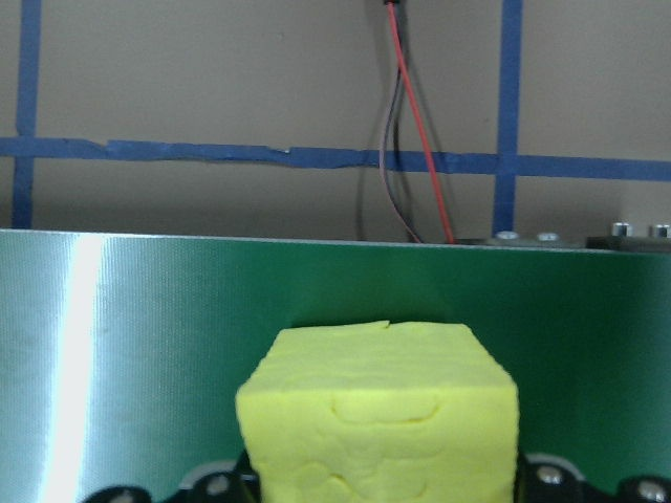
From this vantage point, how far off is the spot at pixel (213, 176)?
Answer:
It's roughly 0.240 m from the lens.
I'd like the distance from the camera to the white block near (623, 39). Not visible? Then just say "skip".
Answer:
skip
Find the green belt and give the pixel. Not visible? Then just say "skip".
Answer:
(316, 304)
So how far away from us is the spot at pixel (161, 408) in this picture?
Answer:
Looks like 0.170 m.
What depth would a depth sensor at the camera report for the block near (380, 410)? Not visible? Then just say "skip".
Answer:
About 0.112 m from the camera.
